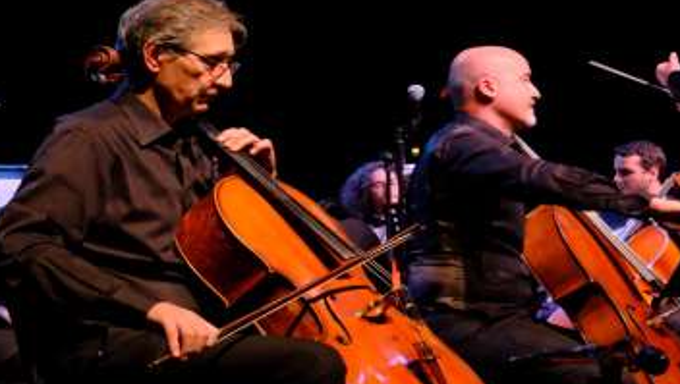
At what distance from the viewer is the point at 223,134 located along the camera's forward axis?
2942 millimetres

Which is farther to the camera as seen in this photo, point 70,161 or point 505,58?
point 505,58

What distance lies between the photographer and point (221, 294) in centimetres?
262

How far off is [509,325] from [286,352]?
4.31 feet

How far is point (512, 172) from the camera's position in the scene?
354 centimetres

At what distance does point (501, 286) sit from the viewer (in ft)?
12.2

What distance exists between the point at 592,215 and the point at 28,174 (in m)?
1.92

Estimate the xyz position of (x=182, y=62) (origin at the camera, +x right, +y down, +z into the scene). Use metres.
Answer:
(-0.34, -0.28, 2.90)

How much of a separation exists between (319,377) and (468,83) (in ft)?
5.55

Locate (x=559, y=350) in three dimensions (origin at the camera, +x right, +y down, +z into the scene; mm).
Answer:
(585, 424, 3493)

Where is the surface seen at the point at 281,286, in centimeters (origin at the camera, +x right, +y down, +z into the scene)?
(-12, 19, 261)

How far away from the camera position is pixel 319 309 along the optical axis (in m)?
2.71

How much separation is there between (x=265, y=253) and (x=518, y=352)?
3.94 ft

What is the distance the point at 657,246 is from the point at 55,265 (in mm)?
3102

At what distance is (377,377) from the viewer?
8.86ft

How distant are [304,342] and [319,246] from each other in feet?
1.08

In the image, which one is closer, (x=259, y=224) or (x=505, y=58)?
(x=259, y=224)

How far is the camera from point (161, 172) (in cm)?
281

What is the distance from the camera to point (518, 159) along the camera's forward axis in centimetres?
357

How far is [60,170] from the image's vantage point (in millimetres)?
2658
